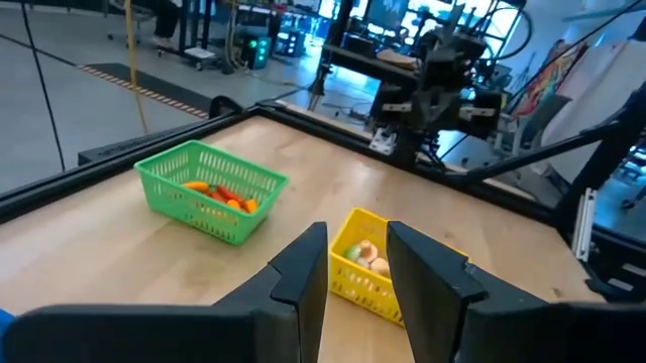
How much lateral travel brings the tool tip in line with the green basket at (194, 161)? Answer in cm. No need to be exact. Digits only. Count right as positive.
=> -19
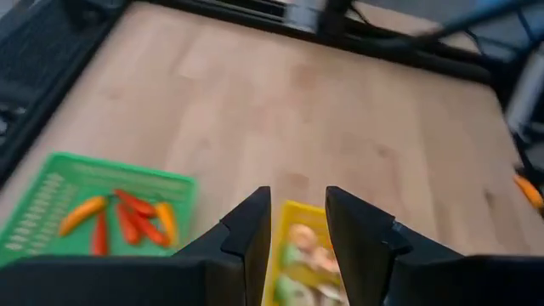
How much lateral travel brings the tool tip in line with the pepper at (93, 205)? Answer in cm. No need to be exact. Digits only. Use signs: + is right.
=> -20
